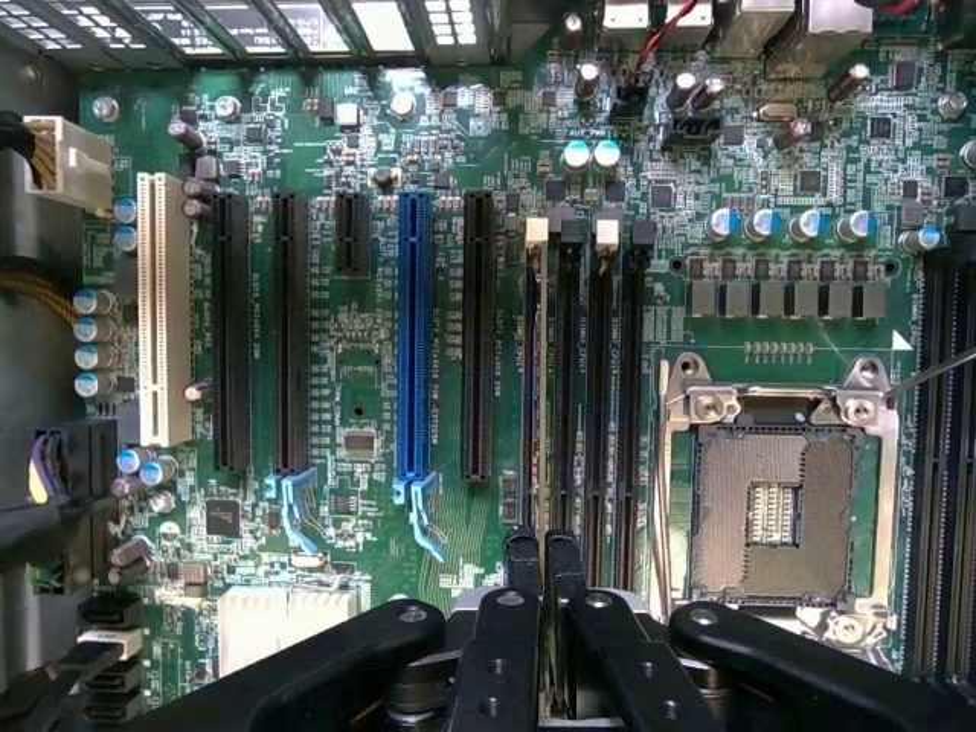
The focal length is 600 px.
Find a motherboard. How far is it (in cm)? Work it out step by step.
Location: (412, 313)
Edge pixels: (79, 378), (923, 335)
Size in the image = sqrt((923 - 79)^2 + (378 - 335)^2) = 845 px
Physical size ≈ 27.2 cm
Distance = focal length * physical size / size in the image = 600 * 27.2 / 845 = 19.3 cm
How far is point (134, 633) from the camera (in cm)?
20.5
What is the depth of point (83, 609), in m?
0.202
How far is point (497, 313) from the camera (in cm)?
19.4
